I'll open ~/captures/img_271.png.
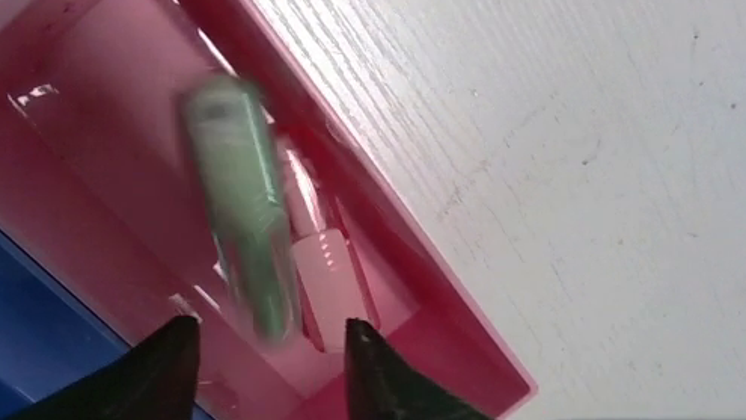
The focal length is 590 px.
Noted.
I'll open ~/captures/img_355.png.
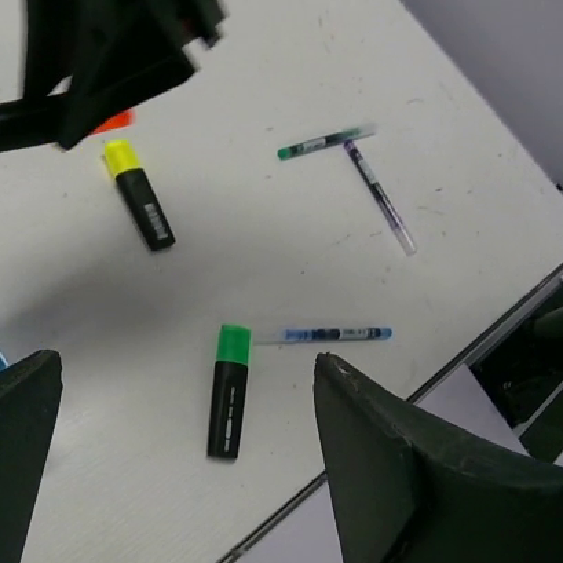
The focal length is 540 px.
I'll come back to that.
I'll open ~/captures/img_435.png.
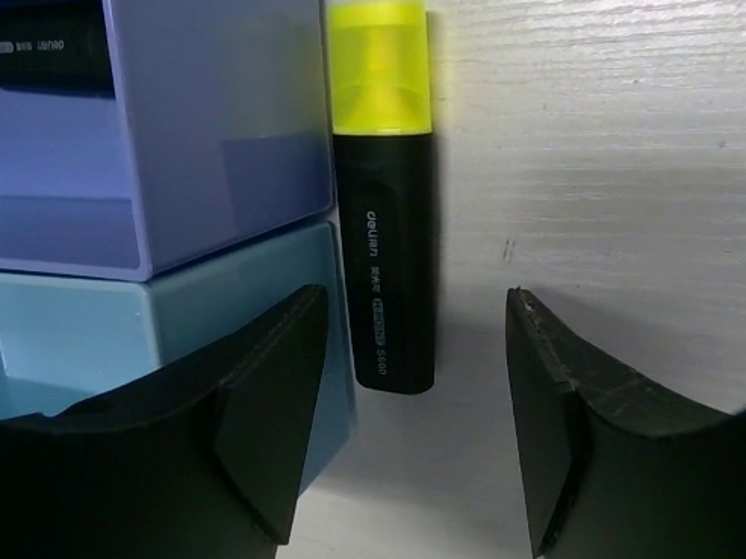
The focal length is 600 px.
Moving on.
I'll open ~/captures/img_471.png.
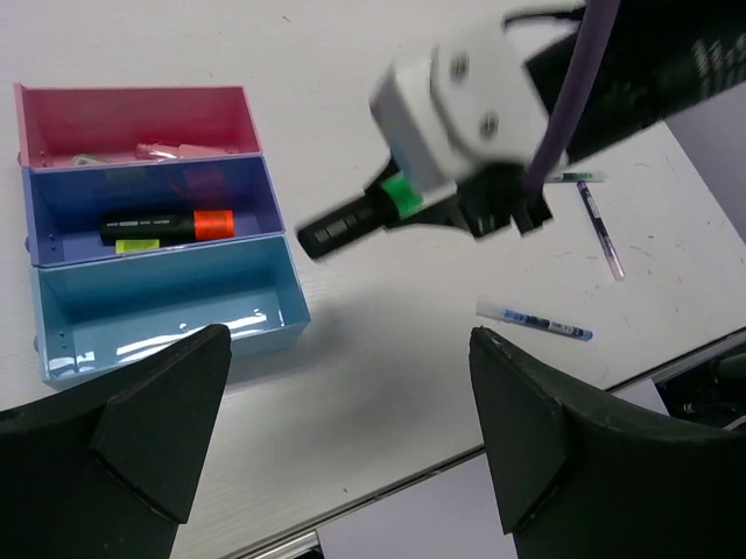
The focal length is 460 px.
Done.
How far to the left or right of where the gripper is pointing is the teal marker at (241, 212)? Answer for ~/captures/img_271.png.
The lateral move that lines the hand up with the teal marker at (241, 212) is 1.0 cm to the left.

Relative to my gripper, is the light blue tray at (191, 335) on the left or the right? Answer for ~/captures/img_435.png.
With the gripper as reference, the light blue tray at (191, 335) sits to the left.

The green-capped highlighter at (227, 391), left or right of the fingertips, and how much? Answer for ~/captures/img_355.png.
To line the gripper up with the green-capped highlighter at (227, 391), it needs to move 2.3 cm to the right.

